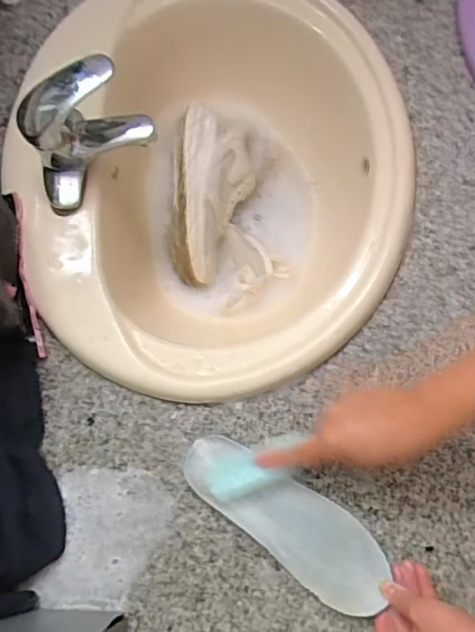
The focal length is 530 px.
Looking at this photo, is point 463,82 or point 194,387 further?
point 463,82

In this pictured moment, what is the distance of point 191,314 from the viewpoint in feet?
2.25

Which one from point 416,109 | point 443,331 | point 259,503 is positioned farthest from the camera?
point 416,109

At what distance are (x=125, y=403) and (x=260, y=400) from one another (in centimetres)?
14.2

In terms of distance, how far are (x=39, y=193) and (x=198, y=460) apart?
1.114ft

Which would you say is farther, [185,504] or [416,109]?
[416,109]

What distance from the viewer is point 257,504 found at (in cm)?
50.1

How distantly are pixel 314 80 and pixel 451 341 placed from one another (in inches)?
14.78

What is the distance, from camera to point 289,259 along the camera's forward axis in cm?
69.3

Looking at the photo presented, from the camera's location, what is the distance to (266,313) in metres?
0.66

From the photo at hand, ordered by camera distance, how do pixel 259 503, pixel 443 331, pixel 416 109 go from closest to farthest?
pixel 259 503 → pixel 443 331 → pixel 416 109

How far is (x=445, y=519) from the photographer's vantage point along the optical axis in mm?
496

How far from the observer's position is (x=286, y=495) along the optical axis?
0.50 meters

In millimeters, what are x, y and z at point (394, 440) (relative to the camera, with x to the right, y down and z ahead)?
(134, 107, 435)

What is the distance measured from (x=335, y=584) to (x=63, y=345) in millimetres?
374

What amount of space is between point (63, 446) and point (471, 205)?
51.4cm

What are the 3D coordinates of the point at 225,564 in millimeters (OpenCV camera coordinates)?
(-12, 246, 507)

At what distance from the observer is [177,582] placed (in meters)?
0.51

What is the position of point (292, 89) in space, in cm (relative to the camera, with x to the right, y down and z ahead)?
(7.4, -29.4, 72.2)

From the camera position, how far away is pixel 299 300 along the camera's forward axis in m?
0.66

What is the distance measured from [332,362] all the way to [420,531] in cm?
19.3

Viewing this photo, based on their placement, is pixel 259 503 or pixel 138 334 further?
pixel 138 334

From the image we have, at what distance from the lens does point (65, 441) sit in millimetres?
557
